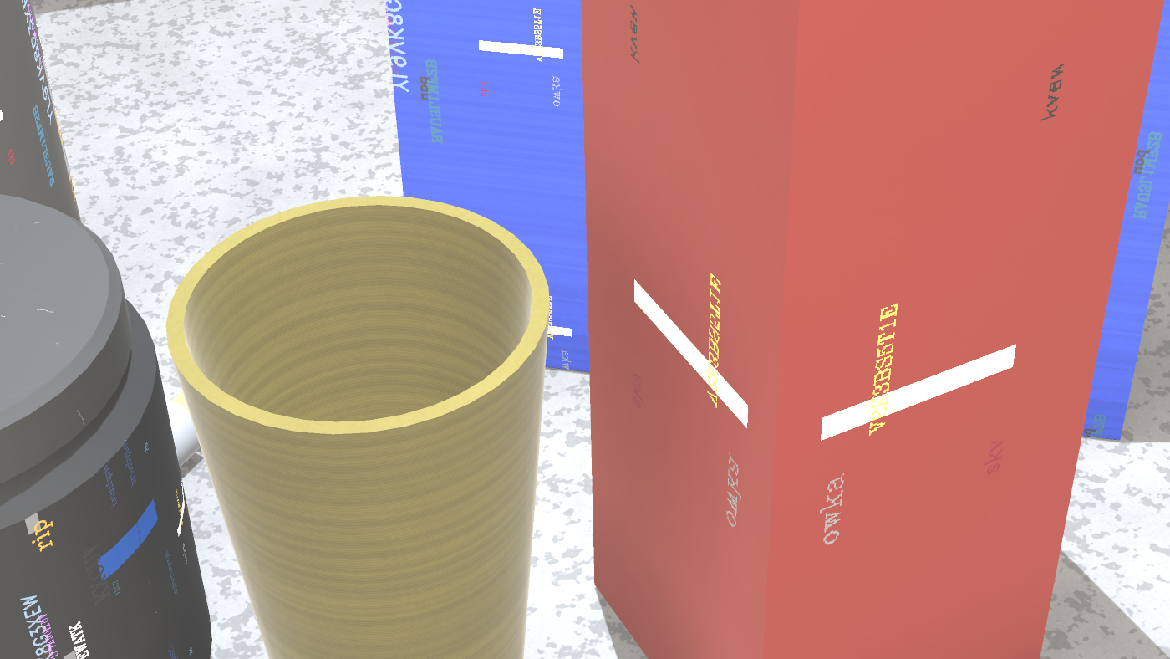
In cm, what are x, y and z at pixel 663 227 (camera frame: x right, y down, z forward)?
(1.4, -1.8, 34.5)

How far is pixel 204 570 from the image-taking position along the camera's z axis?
0.447 meters

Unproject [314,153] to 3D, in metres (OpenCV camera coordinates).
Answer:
(-0.080, -0.052, 0.580)

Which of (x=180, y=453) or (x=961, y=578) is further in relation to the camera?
(x=180, y=453)

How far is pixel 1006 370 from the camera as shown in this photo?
1.149 feet

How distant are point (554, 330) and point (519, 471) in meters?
0.148

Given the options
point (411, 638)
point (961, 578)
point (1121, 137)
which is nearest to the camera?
point (1121, 137)

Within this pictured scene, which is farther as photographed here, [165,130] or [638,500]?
[165,130]

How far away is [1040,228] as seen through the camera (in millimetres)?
332

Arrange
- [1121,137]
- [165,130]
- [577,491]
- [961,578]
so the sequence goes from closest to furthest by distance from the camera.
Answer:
[1121,137] < [961,578] < [577,491] < [165,130]

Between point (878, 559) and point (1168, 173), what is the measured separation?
12.2cm

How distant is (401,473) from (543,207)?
0.510ft

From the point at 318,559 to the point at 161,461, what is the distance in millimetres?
54

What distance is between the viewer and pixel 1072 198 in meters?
0.332

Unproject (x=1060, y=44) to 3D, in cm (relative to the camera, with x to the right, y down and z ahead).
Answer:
(7.5, -4.5, 30.8)

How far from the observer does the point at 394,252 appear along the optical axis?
37.0 cm

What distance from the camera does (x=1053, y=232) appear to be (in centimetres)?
33.4

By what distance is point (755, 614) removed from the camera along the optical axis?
0.361 meters

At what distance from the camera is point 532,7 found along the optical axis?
434mm

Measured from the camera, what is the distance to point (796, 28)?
281 millimetres

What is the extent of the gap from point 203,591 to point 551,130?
0.131m

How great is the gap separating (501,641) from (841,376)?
0.294 ft
